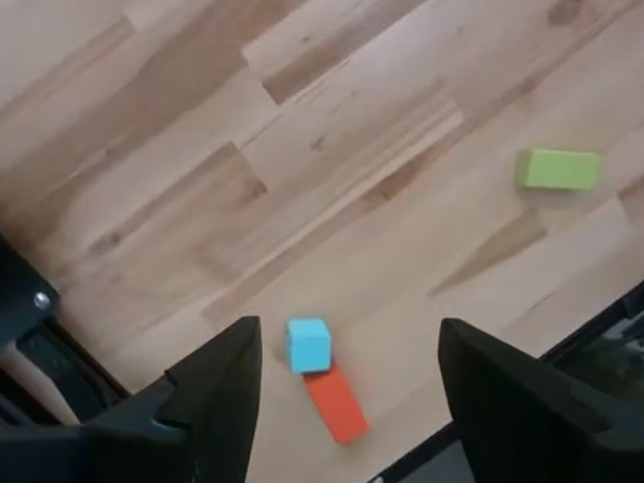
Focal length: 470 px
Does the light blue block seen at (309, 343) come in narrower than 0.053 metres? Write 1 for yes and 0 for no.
1
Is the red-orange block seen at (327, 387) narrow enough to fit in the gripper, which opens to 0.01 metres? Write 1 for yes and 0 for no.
0
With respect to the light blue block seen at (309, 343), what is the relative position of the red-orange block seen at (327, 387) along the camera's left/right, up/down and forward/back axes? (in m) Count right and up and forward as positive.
[0.014, -0.037, 0.015]
